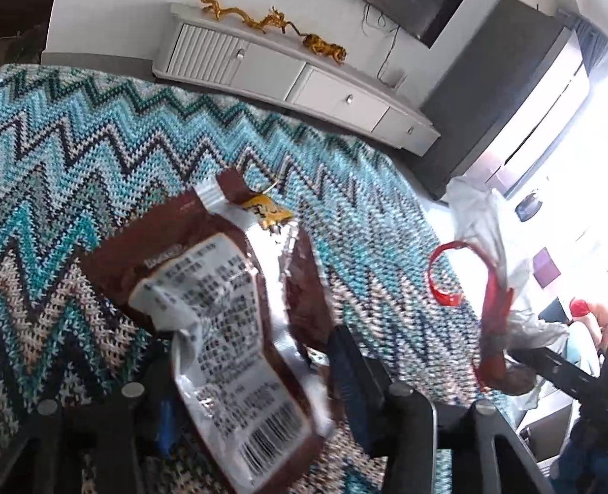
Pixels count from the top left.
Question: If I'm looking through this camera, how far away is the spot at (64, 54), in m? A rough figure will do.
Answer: 0.90 meters.

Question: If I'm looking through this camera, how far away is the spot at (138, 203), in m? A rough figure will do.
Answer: 0.17 meters.

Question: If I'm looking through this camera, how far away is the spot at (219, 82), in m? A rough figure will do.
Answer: 1.14 meters.

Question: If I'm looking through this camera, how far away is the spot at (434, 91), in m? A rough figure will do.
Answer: 1.93 meters.

